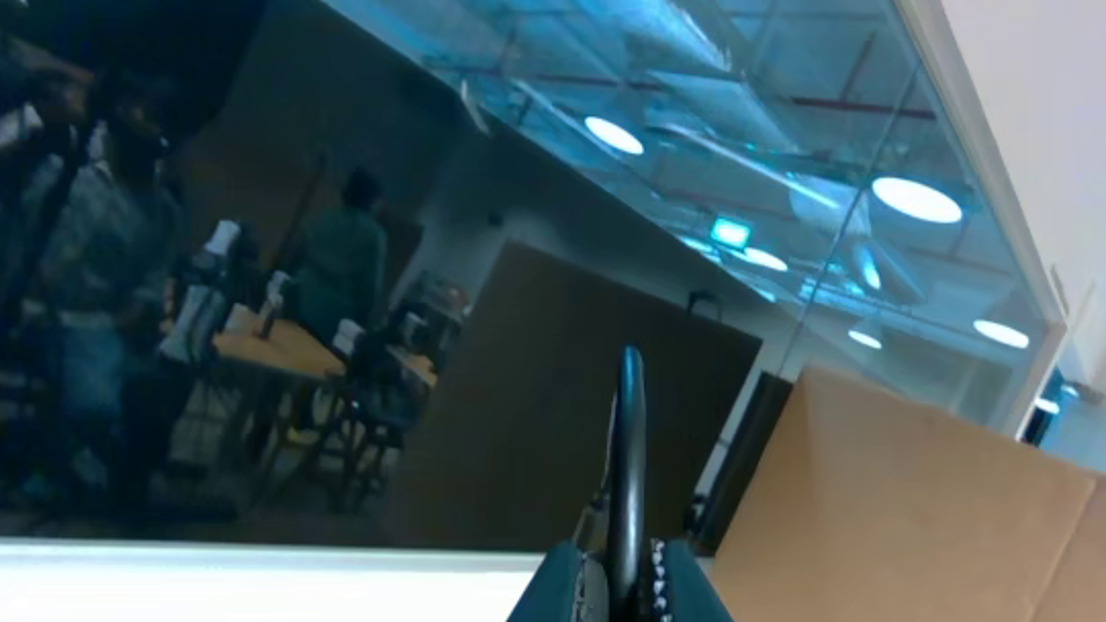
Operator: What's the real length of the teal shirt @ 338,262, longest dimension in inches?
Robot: 4.4 inches
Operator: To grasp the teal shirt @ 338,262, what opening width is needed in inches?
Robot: 2.8 inches
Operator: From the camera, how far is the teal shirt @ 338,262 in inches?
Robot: 21.2 inches
